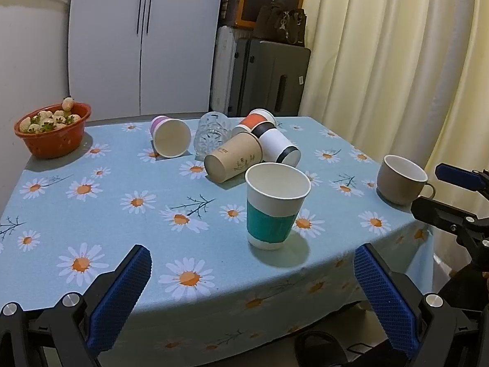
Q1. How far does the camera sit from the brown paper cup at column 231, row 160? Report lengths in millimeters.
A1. Its depth is about 403 millimeters.

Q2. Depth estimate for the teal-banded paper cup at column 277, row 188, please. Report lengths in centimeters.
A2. I'd say 31.7 centimeters.

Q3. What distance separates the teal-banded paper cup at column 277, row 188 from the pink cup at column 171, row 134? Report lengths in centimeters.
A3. It's about 24.5 centimeters.

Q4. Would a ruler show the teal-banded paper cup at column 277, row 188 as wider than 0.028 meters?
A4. Yes.

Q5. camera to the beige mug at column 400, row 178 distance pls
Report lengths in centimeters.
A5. It's 40.5 centimeters away.

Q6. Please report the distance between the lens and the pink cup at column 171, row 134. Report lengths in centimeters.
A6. Approximately 45.3 centimeters.

